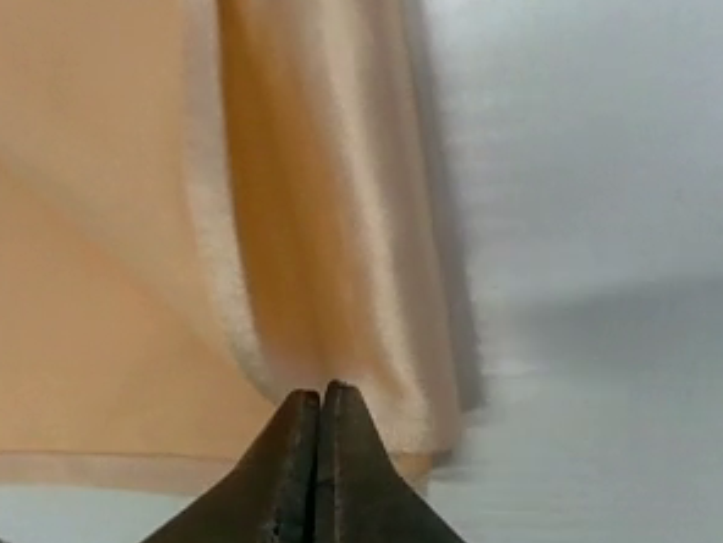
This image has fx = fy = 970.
Prompt: Say the depth of pixel (113, 111).
Response: about 20 centimeters

Prompt: Pixel (213, 145) and pixel (40, 69): distance?
Response: about 4 centimeters

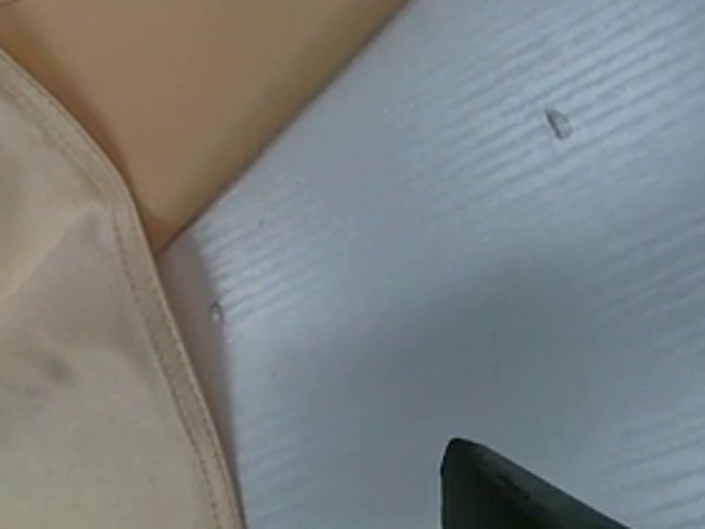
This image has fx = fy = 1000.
Prompt: Say the depth of pixel (560, 386).
Response: about 24 centimeters

Prompt: Pixel (527, 346) and pixel (658, 149): distance?
Response: about 5 centimeters

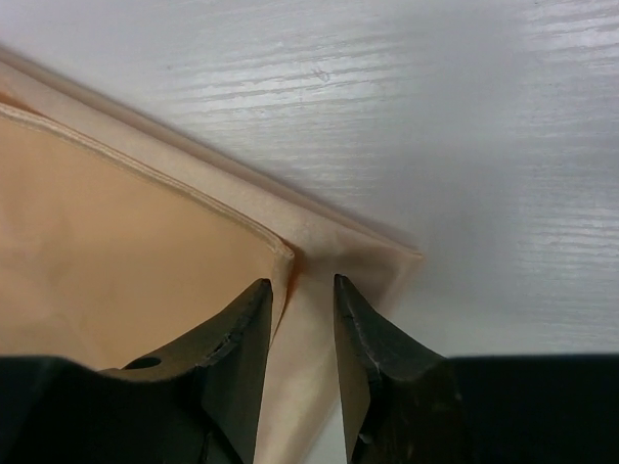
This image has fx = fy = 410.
Prompt: Say the depth of pixel (213, 345).
Response: about 8 centimeters

Prompt: Pixel (526, 71) and pixel (277, 408): distance?
Response: about 17 centimeters

